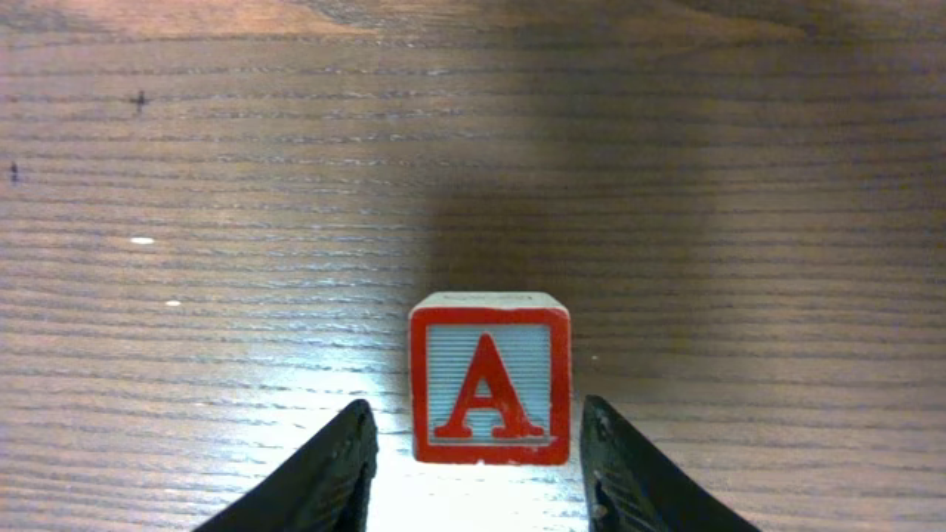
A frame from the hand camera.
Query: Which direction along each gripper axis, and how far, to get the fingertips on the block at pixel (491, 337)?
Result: Right 0.4 centimetres, then up 2.2 centimetres, then forward 0.2 centimetres
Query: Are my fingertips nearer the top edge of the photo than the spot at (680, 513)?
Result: Yes
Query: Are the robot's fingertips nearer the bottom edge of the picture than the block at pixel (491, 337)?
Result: Yes
